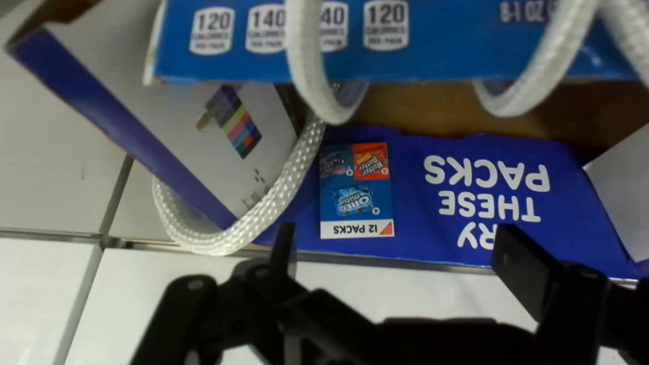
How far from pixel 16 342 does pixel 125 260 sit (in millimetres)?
77

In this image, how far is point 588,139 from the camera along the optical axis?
9.53 inches

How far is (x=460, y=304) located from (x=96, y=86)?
21.2cm

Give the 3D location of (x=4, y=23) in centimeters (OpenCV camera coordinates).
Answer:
(-29.7, -14.9, 34.4)

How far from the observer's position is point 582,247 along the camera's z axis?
216 millimetres

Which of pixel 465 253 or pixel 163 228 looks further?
pixel 163 228

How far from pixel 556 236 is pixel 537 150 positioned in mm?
59

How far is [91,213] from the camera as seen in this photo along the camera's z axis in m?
0.263

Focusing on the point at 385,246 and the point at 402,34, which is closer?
the point at 402,34

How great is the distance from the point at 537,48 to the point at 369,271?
6.98 inches

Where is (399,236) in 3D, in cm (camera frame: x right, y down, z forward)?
(4.6, 3.2, 23.1)

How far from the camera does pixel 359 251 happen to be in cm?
23.2

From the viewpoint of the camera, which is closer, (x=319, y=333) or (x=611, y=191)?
(x=319, y=333)

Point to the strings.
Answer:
(281, 194)

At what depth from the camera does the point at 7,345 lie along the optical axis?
9.04 inches

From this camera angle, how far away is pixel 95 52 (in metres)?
0.106

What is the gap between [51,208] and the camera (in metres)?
0.266

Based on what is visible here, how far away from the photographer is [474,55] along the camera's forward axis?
0.084 metres
